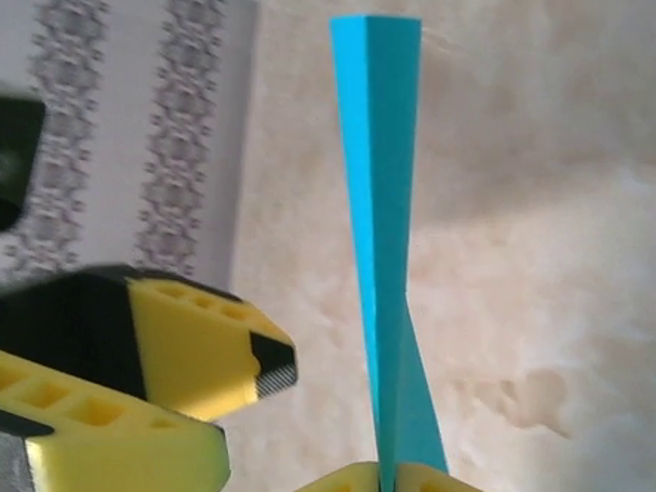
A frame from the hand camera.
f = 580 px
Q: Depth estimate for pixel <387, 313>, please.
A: 7 cm
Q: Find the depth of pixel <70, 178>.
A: 70 cm
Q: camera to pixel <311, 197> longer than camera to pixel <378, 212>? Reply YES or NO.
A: YES
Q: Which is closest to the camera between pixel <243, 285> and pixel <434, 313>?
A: pixel <434, 313>
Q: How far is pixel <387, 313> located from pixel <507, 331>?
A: 21 cm
